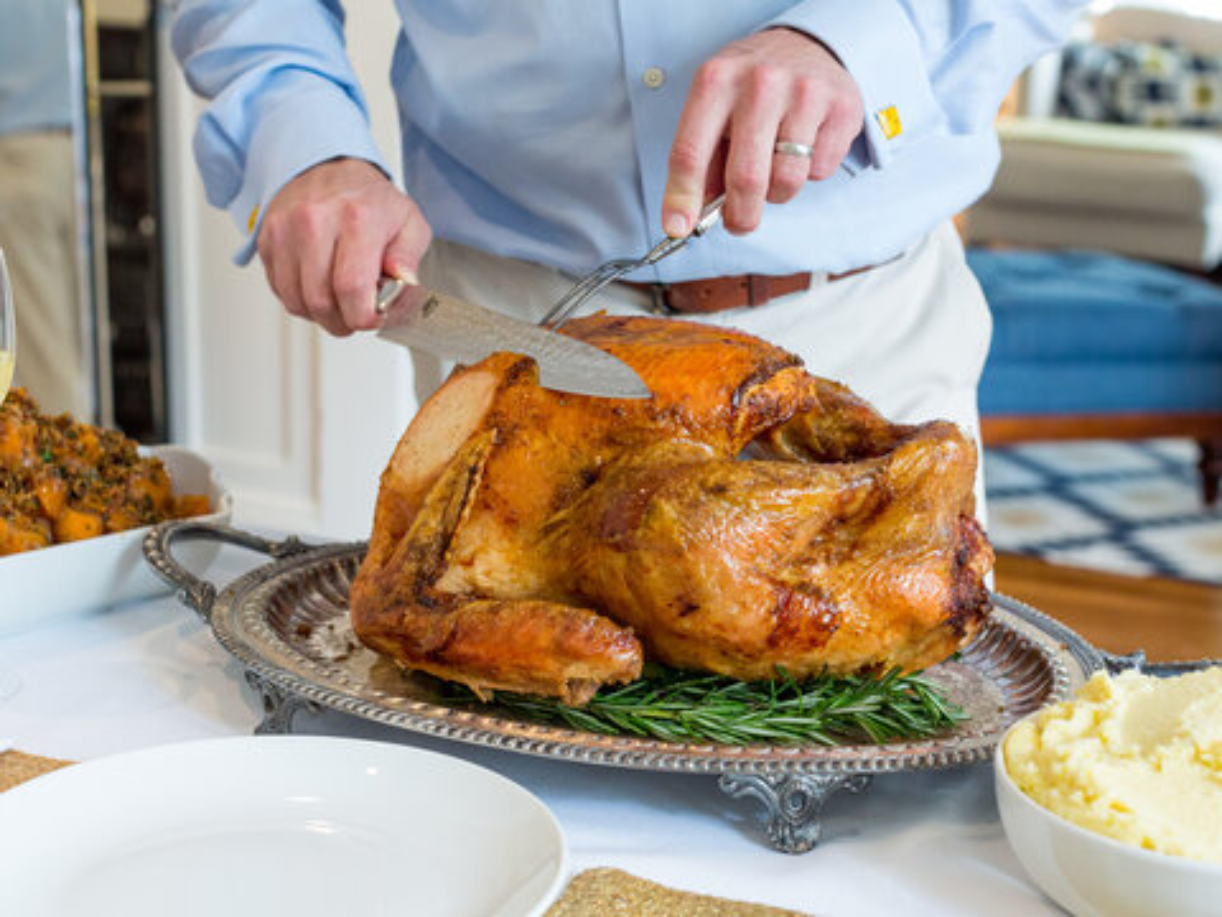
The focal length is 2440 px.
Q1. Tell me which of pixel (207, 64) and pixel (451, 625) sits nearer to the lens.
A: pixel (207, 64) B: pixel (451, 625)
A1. B

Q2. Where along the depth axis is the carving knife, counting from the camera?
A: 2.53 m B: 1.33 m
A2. B

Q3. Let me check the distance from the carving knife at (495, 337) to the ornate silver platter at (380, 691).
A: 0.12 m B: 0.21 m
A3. B

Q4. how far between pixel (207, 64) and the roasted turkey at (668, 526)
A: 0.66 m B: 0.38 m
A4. A

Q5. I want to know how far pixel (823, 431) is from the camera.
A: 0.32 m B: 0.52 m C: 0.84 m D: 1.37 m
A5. D

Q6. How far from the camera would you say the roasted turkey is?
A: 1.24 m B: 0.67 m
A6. A

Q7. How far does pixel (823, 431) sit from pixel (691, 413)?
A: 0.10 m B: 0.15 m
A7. A

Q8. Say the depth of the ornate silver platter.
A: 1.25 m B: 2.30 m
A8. A

